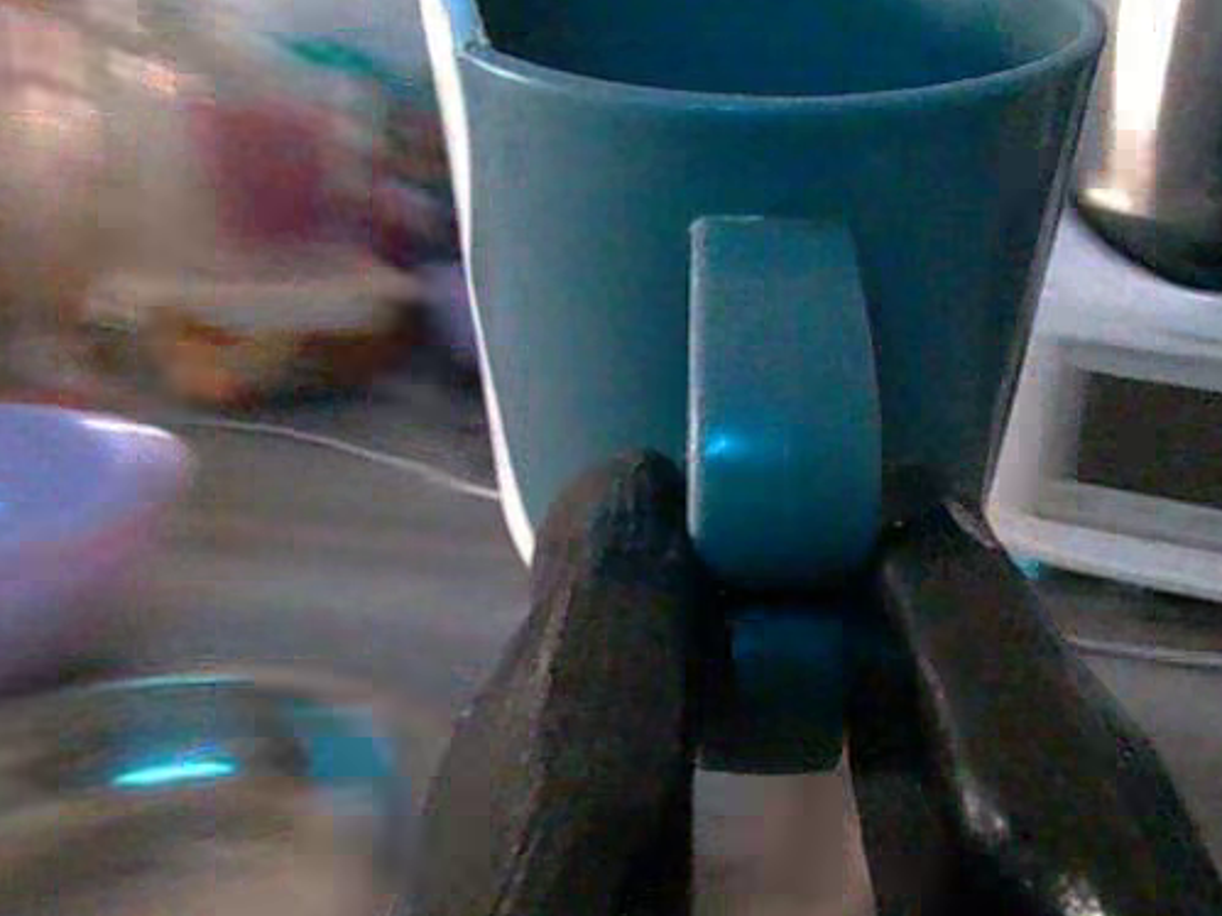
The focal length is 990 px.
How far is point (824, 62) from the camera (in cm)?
16.8
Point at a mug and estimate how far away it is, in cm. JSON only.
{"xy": [760, 167], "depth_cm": 9.3}
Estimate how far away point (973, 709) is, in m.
0.06
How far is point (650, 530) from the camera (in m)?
0.08
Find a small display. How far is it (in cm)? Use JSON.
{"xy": [1206, 449], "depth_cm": 41.0}
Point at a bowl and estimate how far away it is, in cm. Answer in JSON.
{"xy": [155, 865], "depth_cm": 24.2}
